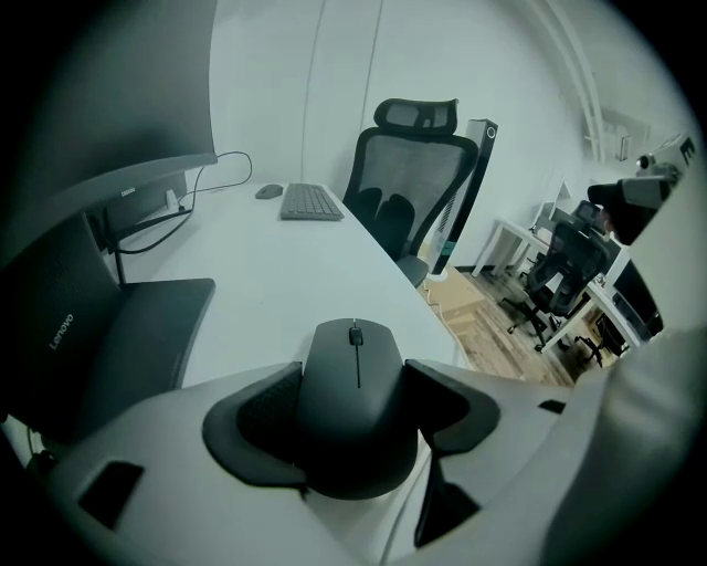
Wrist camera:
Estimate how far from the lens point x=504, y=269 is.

190.9 cm.

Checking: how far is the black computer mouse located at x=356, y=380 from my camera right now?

8.2 cm.

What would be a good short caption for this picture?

Gripper holding a mouse over an office desk

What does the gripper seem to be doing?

Picking up or placing a computer mouse

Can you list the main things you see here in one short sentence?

I see a white desk with a monitor, a Lenovo-branded device, a keyboard and a mouse, another mouse in the gripper, and some office chairs.

